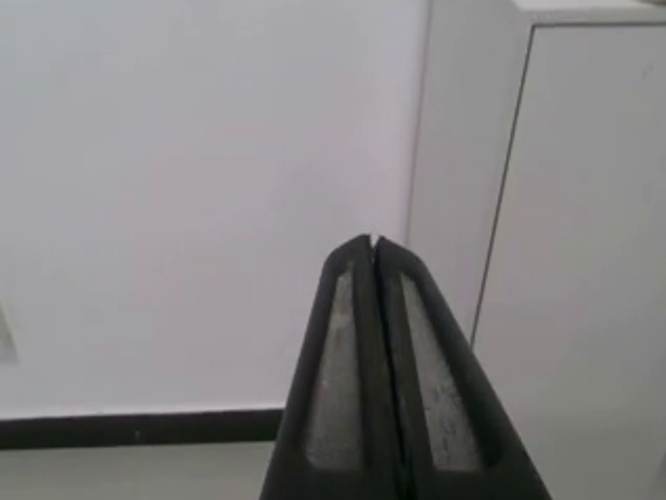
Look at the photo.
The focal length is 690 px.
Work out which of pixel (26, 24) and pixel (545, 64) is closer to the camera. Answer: Pixel (545, 64) is closest.
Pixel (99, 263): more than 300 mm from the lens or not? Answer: yes
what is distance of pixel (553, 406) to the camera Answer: 599 mm or so.
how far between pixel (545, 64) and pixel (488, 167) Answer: It comes to 85 mm.
